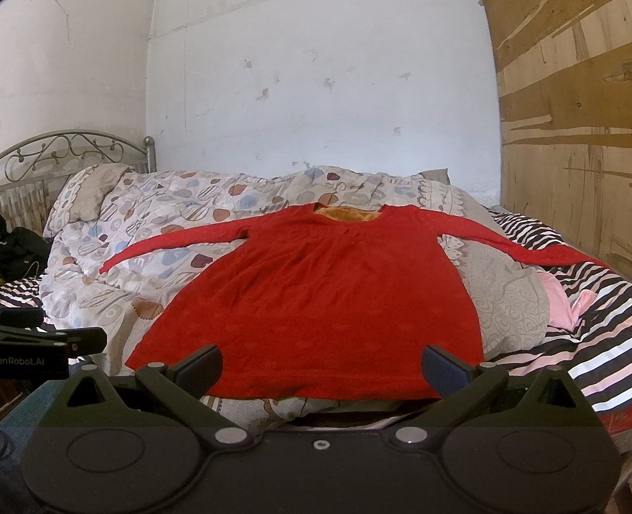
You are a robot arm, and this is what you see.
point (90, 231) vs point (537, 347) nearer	Point (537, 347)
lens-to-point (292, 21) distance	1.50 m
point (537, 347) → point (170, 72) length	2.46 m
